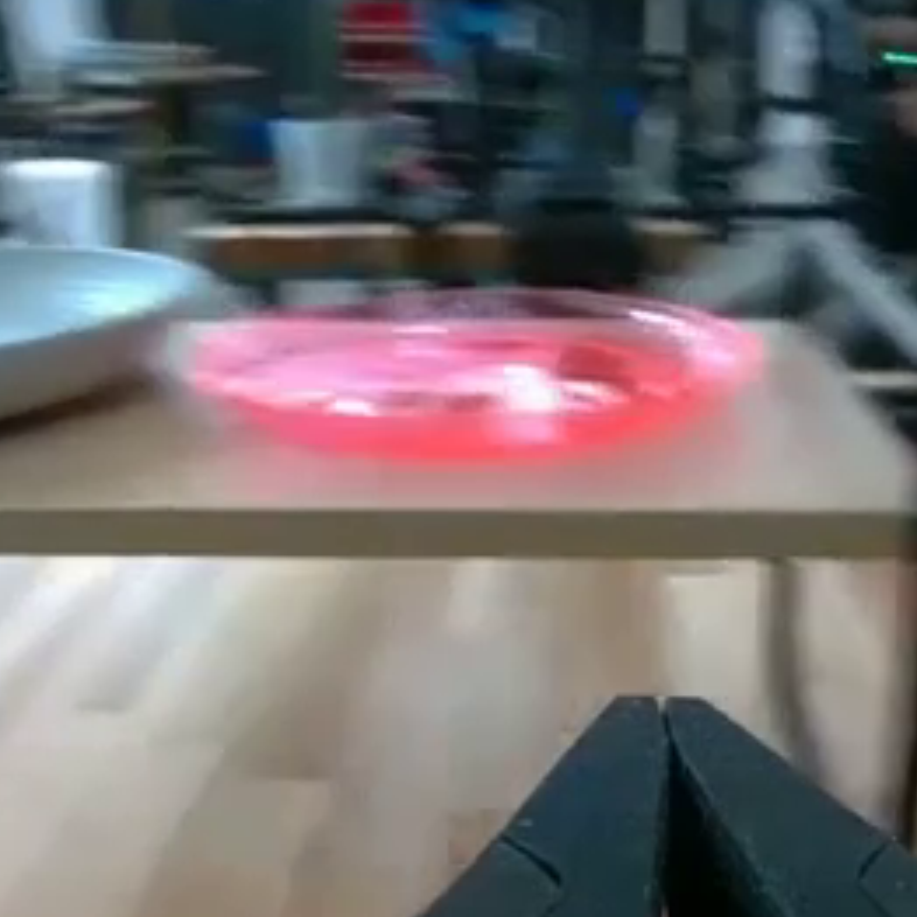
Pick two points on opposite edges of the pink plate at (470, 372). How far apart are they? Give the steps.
Actual span ≈ 16.4 cm
Edges: (190, 374), (750, 374)
Apparent span = 750 − 190 = 560 px
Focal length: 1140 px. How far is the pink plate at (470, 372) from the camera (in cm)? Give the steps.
Depth = focal length × actual span / apparent span = 1140 × 16.4 / 560 = 33.4 cm
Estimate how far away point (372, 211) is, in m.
1.855
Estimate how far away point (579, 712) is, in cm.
44.7
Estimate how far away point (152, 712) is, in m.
0.450
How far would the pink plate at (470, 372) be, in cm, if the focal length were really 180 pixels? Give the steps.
Depth = focal length × actual span / apparent span = 180 × 16.4 / 560 = 5.3 cm
